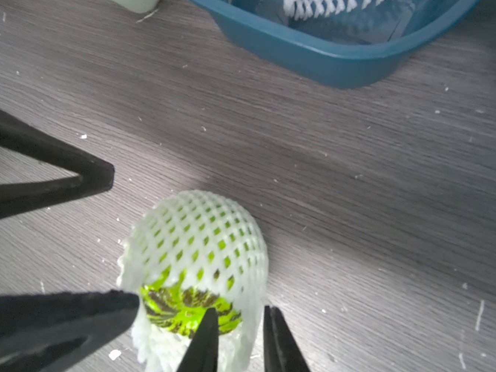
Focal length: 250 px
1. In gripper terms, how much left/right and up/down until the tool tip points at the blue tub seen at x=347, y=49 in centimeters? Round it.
4 cm to the right, 9 cm up
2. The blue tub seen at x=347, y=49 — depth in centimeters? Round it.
approx. 11 cm
